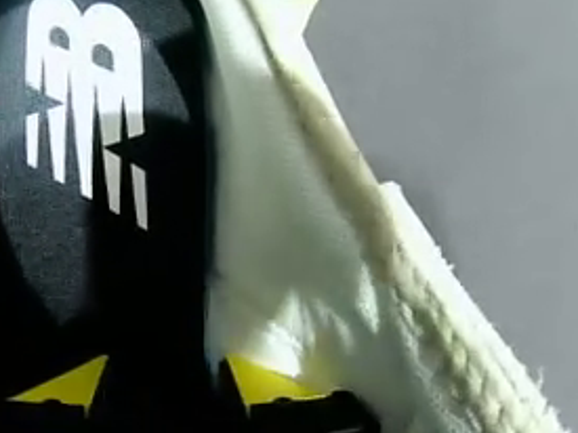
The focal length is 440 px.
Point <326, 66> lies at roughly 6 in from the camera.
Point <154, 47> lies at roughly 4 in from the camera.
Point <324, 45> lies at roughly 6 in from the camera.
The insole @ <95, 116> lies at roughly 4 in from the camera.
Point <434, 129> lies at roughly 7 in from the camera.
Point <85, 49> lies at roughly 4 in from the camera.
